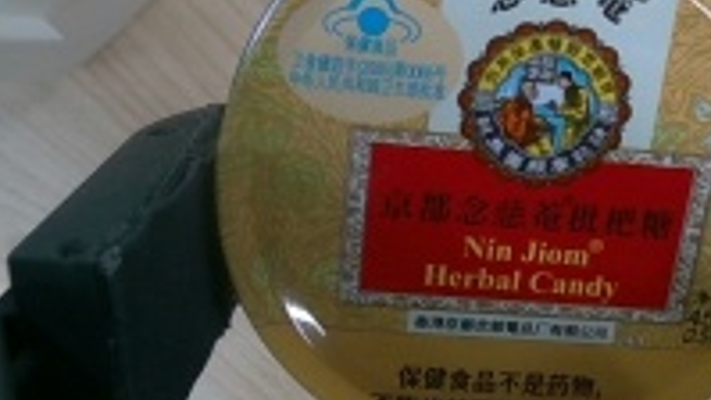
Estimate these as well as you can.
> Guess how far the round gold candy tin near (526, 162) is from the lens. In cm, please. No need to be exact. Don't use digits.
Seven centimetres
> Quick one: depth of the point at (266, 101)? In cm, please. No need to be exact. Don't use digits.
Seven centimetres
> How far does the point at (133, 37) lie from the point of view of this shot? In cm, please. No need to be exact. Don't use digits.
Twenty-three centimetres
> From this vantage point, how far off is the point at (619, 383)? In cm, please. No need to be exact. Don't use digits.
Eight centimetres
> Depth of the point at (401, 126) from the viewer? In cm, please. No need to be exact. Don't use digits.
Seven centimetres
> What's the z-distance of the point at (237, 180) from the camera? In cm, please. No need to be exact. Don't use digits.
Eight centimetres
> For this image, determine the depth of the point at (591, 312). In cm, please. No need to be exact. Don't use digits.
Eight centimetres
